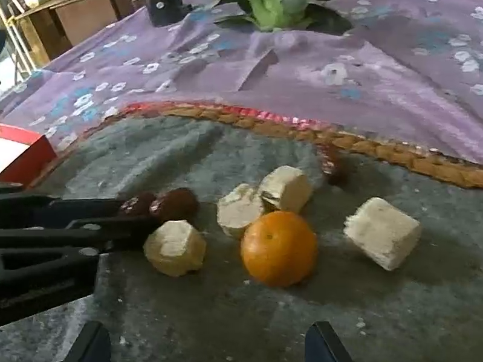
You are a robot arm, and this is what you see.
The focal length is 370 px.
Sweeping your eyes across the image from right to left, which do you reach first, the pale beige fruit at pixel (176, 248) or the orange at pixel (280, 251)? the orange
Spin the picture a full turn in its own plane. Which side of the pale beige fruit at pixel (176, 248) is the orange at pixel (280, 251) on then, left or right? right
